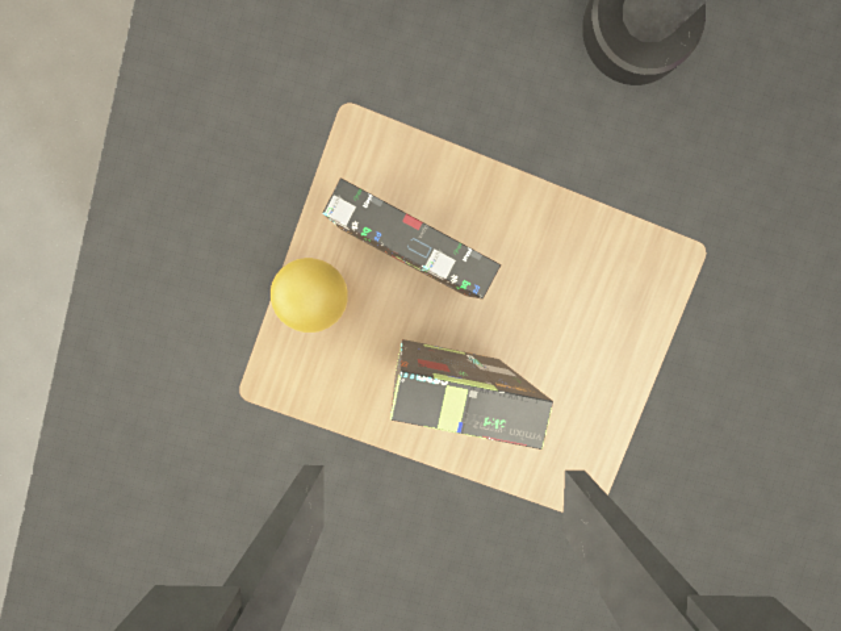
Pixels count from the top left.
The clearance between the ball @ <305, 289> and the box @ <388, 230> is 28 millimetres.
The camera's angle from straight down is 4 deg.
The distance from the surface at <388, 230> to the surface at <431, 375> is 100 millimetres.
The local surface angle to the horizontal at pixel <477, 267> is 0 deg.
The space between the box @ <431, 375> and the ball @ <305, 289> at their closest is 51 millimetres.
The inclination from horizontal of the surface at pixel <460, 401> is 0 deg.
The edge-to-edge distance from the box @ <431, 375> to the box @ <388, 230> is 46 millimetres.
